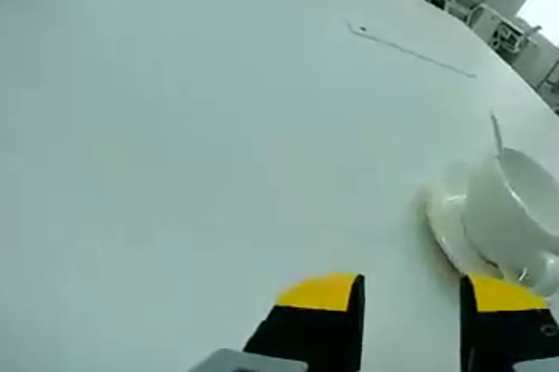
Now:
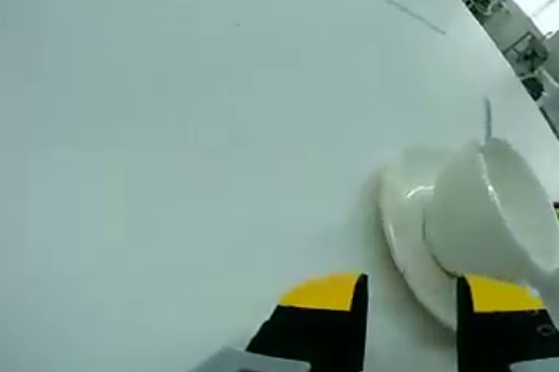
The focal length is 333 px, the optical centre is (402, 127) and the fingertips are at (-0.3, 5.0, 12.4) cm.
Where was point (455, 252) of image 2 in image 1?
[495, 246]
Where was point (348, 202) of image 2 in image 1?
[402, 213]
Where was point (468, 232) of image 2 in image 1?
[500, 227]
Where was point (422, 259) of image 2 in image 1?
[465, 250]
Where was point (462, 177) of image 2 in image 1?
[482, 180]
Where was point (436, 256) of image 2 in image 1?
[479, 250]
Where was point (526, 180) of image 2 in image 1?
[541, 177]
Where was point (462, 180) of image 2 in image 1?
[483, 183]
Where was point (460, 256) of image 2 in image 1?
[499, 248]
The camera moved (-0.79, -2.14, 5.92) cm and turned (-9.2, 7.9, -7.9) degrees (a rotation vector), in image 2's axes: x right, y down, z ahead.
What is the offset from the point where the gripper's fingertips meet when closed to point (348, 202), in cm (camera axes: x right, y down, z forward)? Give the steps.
Same point in image 1: (402, 213)
Lens distortion: small
With the camera's turn undone = (402, 213) rotated by (9.2, -7.9, 7.9) degrees = (348, 155)
Parallax in y = 155 - 202 = -47 px
Pixels from centre = 155 - 127 = 28 px
Depth = (focal length * move down - pixels from centre * move ahead) / parallax = (333 * (-2.14) - 28 * 5.92) / (-47) = (-712.62 - 165.76) / (-47) = -878.38 / (-47) = 18.7 cm
Right of the camera = (x - centre x) * depth / focal length = (348 - 402) * 18.7 / 333 = -3.0 cm
Down from the camera = (y - centre y) * depth / focal length = (202 - 127) * 18.7 / 333 = 4.2 cm
Offset = (right, down, depth) - fingertips = (-3.0, 4.2, 18.7) - (-0.3, 5.0, 12.4) = (-2.7, -0.8, 6.3) cm
Between the fingers? no
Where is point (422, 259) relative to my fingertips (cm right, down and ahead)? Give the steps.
Same point in image 1: (465, 250)
Lens distortion: small
With the camera's turn undone = (465, 250) rotated by (9.2, -7.9, 7.9) degrees = (404, 195)
Parallax in y = 195 - 259 = -64 px
Pixels from centre = 195 - 127 = 68 px
Depth = (focal length * move down - pixels from centre * move ahead) / parallax = (333 * (-2.14) - 68 * 5.92) / (-64) = (-712.62 - 402.56) / (-64) = -1115.18 / (-64) = 17.4 cm
Right of the camera ~ 1.1 cm
Down from the camera ~ 7.3 cm
Offset = (right, down, depth) - fingertips = (1.1, 7.3, 17.4) - (-0.3, 5.0, 12.4) = (1.4, 2.3, 5.0) cm
Between the fingers? no
